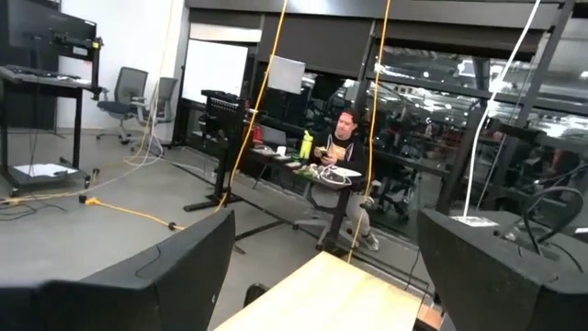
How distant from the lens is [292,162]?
2.31m

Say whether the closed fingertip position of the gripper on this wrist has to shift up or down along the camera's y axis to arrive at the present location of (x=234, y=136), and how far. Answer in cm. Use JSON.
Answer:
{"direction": "up", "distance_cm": 27.2}

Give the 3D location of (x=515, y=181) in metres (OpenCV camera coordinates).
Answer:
(2.101, 0.126, 2.817)

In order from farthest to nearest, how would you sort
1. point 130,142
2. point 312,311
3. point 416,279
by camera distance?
1. point 130,142
2. point 416,279
3. point 312,311

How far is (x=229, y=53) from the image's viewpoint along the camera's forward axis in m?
3.79

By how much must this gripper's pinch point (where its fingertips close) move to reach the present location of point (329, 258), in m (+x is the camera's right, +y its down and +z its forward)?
(0.054, 0.159, 0.475)

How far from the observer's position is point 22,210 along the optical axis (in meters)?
2.22

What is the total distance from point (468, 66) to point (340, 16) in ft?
4.45

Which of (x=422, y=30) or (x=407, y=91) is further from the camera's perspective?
(x=407, y=91)

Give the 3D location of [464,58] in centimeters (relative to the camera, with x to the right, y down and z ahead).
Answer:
(160.2, -105.0, 281.2)

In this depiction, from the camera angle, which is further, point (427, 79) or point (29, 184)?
point (427, 79)

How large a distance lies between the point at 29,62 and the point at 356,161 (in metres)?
2.76

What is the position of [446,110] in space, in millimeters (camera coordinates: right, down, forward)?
(1502, -576, 2953)

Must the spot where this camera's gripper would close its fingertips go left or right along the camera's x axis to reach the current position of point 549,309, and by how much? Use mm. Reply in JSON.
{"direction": "right", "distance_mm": 37}

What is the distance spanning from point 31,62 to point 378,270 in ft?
10.61

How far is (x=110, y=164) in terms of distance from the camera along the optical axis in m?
3.49

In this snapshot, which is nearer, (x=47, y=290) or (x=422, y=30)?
(x=47, y=290)

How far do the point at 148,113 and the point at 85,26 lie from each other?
2.00m

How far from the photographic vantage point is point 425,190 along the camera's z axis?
10.374 ft

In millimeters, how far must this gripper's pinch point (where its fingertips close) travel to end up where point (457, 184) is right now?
1095

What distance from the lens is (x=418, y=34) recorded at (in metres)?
2.76

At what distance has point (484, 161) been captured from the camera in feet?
8.80

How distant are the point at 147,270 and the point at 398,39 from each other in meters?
3.23

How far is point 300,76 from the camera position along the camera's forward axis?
9.908 feet

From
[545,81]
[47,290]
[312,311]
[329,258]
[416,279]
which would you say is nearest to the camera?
[47,290]

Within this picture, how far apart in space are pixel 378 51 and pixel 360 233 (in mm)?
1816

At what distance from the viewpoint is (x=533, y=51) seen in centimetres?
252.7
